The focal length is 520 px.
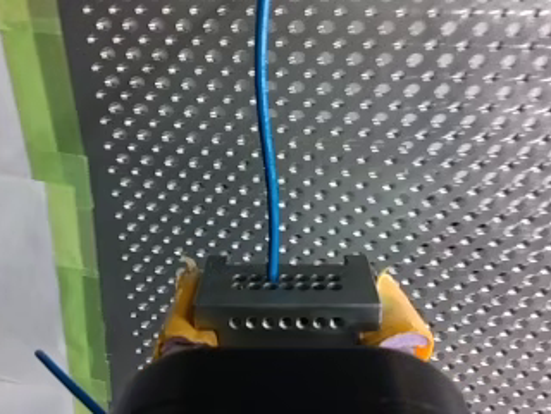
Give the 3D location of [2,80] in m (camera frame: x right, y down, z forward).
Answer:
(-0.213, -0.099, 0.410)

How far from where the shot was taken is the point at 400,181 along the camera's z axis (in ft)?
1.26

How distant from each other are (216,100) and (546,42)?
0.736ft

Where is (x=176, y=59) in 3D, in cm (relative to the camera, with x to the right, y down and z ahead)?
(-7.2, -10.6, 37.9)

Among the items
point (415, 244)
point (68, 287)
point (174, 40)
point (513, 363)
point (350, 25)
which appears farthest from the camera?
point (68, 287)

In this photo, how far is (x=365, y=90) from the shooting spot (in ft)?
1.20

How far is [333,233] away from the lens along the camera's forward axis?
412 mm

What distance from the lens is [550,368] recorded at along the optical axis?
424 mm

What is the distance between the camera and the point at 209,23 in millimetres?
366

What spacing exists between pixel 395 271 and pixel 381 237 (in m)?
0.03

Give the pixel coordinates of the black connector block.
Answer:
(286, 299)

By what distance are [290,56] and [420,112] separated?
100mm

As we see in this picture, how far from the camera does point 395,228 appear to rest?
400 mm

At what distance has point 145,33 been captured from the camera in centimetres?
37.6

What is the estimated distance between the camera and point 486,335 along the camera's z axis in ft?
1.39

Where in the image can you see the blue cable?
(266,130)

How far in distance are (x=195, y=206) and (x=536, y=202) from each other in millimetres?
258

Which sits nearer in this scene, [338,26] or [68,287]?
[338,26]

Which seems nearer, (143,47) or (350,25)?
(350,25)
